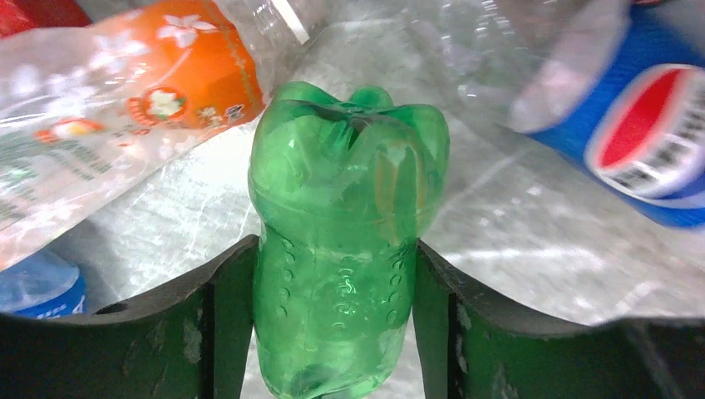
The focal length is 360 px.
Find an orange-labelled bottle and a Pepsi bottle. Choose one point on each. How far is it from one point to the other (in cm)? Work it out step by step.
Orange-labelled bottle: pixel (125, 108), depth ≈ 10.4 cm
Pepsi bottle: pixel (640, 141), depth ≈ 12.0 cm
Gap in the image plane ≈ 16.4 cm
Depth gap = 12.0 - 10.4 = 1.6 cm
Total distance = √(gap in the image plane² + depth gap²) = √(16.4² + 1.6²) = 16.5 cm
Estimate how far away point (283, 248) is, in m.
0.11
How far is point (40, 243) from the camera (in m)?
0.15
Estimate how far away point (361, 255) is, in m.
0.11
